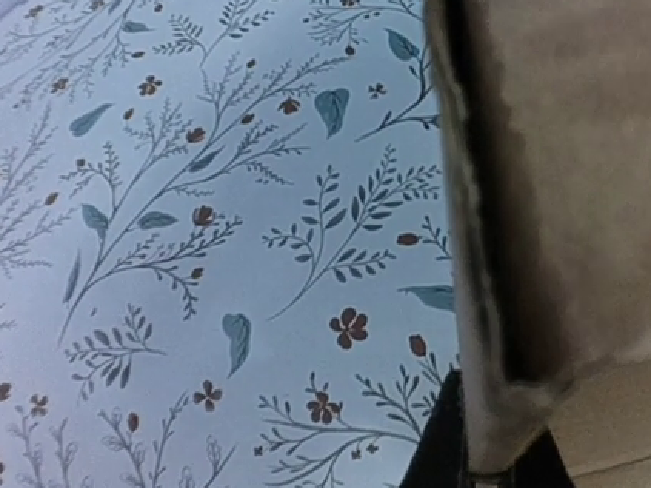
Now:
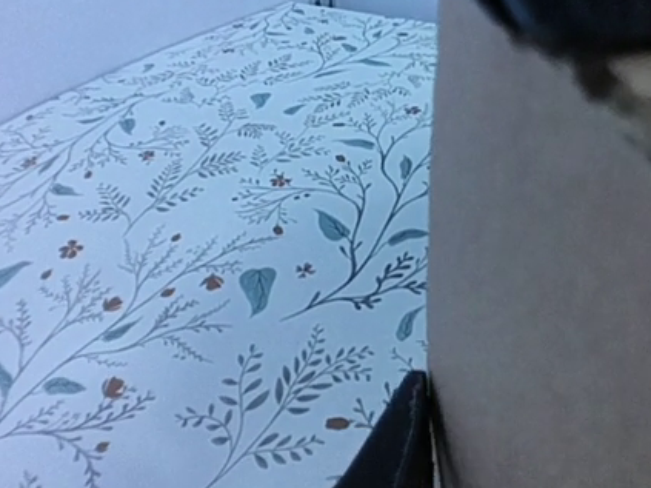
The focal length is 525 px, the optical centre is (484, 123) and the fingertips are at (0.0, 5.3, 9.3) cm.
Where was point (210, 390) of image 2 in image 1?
[292, 211]
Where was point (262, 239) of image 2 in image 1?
[335, 60]
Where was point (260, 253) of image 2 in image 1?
[334, 74]
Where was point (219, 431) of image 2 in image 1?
[302, 249]
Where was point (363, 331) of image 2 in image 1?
[432, 151]
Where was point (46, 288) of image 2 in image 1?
[130, 127]
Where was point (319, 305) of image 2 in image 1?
[391, 125]
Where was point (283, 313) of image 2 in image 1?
[358, 133]
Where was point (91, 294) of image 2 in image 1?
[174, 128]
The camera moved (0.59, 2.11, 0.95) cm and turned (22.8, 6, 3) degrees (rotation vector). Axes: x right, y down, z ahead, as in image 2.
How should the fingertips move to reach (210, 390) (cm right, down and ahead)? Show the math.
In image 1: (292, 211)
Lens distortion: too large to triangulate
Depth ≈ 18.0 cm
Right of the camera ≈ -11.5 cm
Down from the camera ≈ 11.2 cm
Offset = (right, down, depth) - fingertips = (-11.5, 11.2, 18.0) - (0.0, 5.3, 9.3) = (-11.5, 5.9, 8.7) cm
Between the fingers? no
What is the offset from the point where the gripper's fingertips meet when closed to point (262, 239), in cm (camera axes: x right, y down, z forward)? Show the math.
In image 1: (335, 60)
Lens distortion: too large to triangulate
Depth ≈ 26.9 cm
Right of the camera ≈ -12.3 cm
Down from the camera ≈ 6.4 cm
Offset = (right, down, depth) - fingertips = (-12.3, 6.4, 26.9) - (0.0, 5.3, 9.3) = (-12.3, 1.1, 17.6) cm
Between the fingers? no
